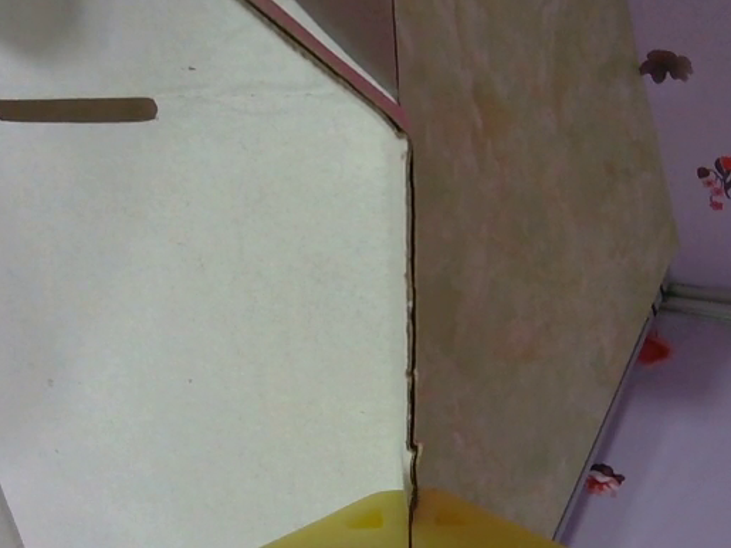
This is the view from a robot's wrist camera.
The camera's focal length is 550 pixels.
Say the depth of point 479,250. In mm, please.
347 mm
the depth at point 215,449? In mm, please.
139 mm
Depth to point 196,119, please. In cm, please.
11.8 cm
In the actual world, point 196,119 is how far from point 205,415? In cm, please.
6.9 cm
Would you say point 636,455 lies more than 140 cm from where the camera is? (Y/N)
N
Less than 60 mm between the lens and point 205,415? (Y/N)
N
